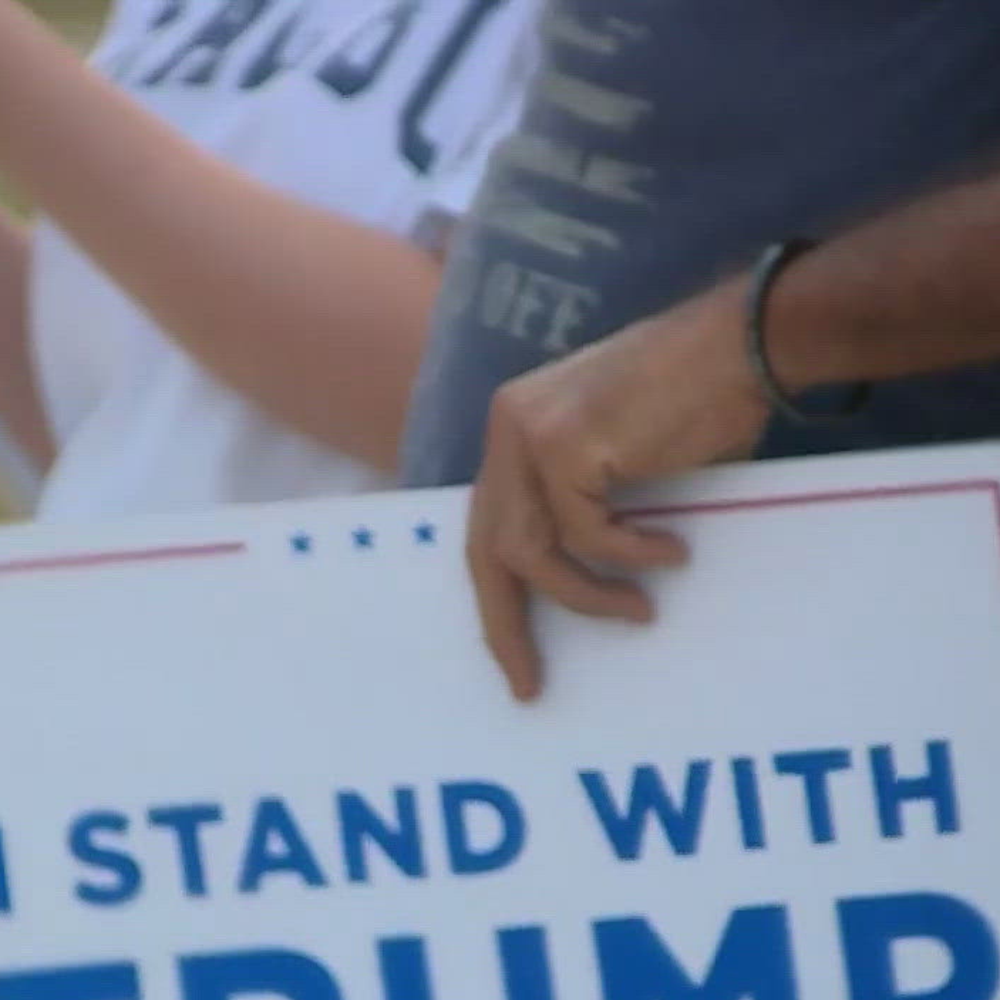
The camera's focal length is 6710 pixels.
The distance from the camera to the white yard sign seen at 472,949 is 3.08 metres.
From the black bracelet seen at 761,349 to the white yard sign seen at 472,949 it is 0.31 metres.
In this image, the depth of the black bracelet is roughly 3.05 metres.
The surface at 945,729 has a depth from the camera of 3.04 metres.
